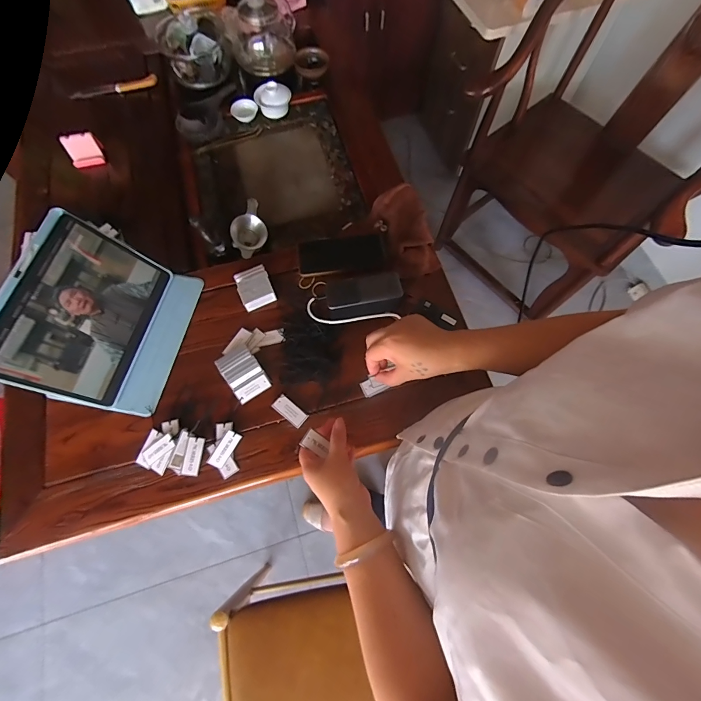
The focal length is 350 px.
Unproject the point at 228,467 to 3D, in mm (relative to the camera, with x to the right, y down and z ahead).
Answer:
(-193, 185, 556)

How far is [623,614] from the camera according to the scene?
0.146 m

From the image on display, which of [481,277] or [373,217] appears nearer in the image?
[373,217]

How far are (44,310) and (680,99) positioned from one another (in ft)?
5.362

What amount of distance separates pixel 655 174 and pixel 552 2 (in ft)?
2.098

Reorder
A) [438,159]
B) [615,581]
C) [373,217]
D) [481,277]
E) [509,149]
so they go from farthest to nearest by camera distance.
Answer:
[438,159], [481,277], [509,149], [373,217], [615,581]

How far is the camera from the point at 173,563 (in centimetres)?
121.5

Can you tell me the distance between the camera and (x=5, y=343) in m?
0.511

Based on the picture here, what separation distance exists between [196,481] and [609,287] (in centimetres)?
174.8

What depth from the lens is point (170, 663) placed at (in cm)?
113.5

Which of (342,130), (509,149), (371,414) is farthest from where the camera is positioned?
(509,149)

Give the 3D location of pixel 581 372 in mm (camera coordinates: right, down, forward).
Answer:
(149, 14, 227)

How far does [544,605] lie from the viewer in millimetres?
163

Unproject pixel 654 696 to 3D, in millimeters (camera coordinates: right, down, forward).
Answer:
(109, 124, 126)

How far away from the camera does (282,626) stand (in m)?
0.737

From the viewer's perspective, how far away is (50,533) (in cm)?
54.3

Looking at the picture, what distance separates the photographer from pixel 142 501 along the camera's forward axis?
1.813ft

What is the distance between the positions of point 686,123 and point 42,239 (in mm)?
1655

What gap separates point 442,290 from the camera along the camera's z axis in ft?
2.146

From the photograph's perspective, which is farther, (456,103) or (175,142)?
(456,103)

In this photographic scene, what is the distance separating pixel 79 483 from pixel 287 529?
0.817 m

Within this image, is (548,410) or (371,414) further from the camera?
(371,414)

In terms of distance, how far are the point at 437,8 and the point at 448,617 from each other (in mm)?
1742
